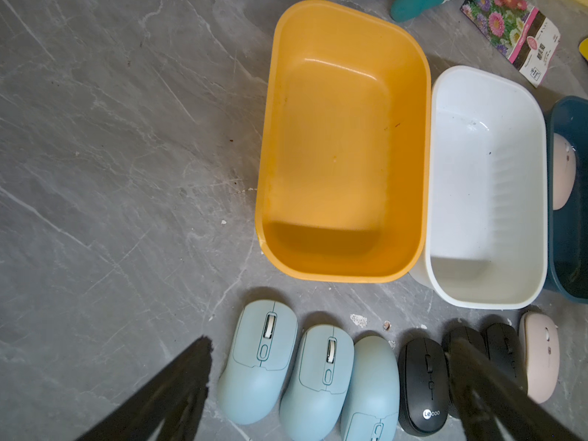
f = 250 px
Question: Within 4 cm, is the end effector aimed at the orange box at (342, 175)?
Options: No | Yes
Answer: Yes

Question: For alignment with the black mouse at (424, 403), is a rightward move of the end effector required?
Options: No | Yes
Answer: Yes

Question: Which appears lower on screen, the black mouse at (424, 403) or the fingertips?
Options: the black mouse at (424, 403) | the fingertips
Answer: the black mouse at (424, 403)

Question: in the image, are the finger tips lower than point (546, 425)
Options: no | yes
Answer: no

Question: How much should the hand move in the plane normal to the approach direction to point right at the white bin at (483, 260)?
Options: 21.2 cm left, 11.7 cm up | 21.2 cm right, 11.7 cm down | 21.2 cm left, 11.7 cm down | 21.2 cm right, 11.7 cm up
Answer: 21.2 cm right, 11.7 cm down

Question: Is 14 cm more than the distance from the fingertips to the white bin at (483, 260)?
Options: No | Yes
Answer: No

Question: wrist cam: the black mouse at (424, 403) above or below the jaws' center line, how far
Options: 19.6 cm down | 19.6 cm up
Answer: 19.6 cm down

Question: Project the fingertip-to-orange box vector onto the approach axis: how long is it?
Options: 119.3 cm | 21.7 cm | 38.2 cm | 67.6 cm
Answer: 21.7 cm

